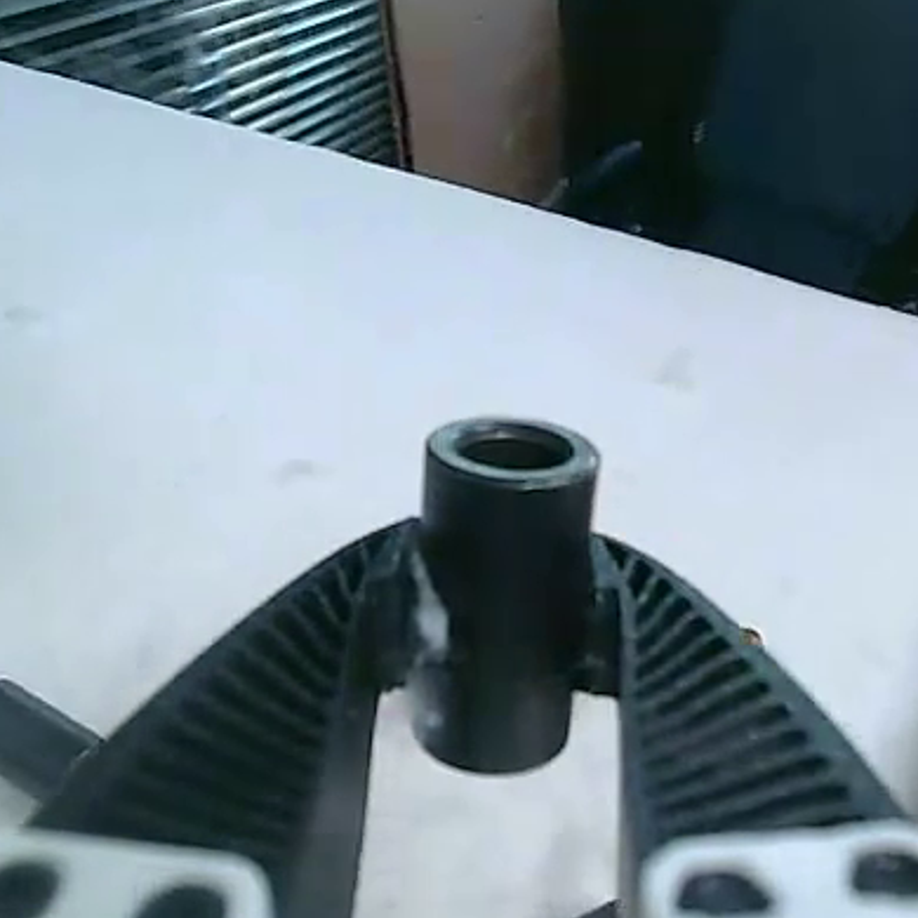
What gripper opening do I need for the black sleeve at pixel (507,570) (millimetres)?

It's about 20 millimetres across.

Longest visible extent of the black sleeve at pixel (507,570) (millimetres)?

around 41 millimetres

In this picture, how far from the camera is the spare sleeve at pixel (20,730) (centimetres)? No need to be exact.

It's roughly 24 centimetres from the lens.

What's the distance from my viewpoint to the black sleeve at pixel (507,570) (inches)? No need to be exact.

The camera is 5 inches from the black sleeve at pixel (507,570).

